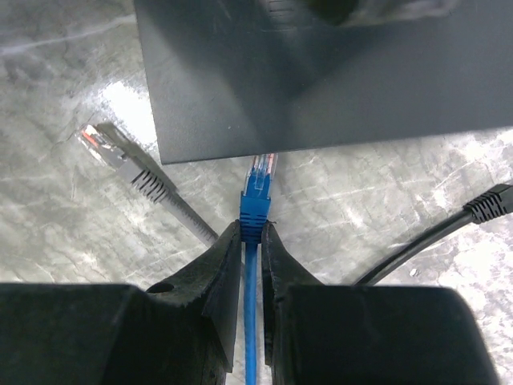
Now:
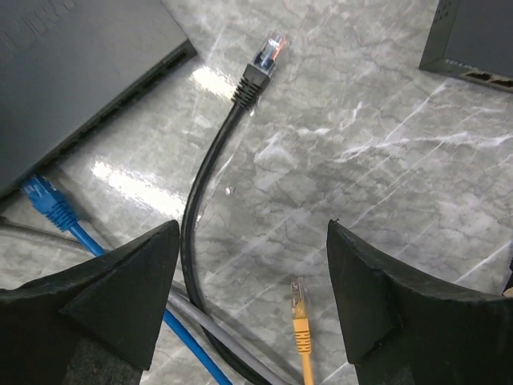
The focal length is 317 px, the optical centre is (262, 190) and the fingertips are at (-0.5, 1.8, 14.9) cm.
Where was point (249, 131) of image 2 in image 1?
[470, 231]
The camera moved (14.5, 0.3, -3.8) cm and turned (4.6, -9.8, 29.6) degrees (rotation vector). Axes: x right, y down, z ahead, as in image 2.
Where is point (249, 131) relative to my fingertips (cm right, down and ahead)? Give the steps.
Match in image 1: (470, 231)
Lens distortion: small
Corrected for the turn = (470, 231) rotated by (-4.6, 9.8, -29.6) degrees = (555, 124)
Shift in x = 555 - 249 = 306 px
Pixels from centre = 555 - 262 = 293 px
Depth = (focal length * move right - pixels from centre * move ahead) / shift = (317 * 14.5 - 293 * (-3.8)) / 306 = (4596.5 - (-1113.4)) / 306 = 5709.9 / 306 = 18.7 cm
Right of the camera = (x - centre x) * depth / focal length = (249 - 262) * 18.7 / 317 = -0.8 cm
Down from the camera = (y - centre y) * depth / focal length = (131 - 190) * 18.7 / 317 = -3.5 cm
From the fingertips = (right, down, depth) - fingertips = (-0.8, -3.5, 18.7) - (-0.5, 1.8, 14.9) = (-0.3, -5.3, 3.8) cm
Between the fingers? no
